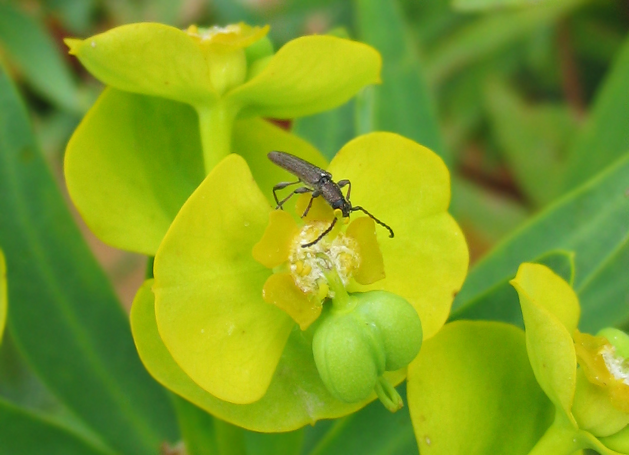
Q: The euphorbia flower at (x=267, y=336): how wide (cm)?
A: 2.4
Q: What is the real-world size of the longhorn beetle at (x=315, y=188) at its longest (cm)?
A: 1.2
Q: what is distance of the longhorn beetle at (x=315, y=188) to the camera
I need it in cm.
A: 8.2
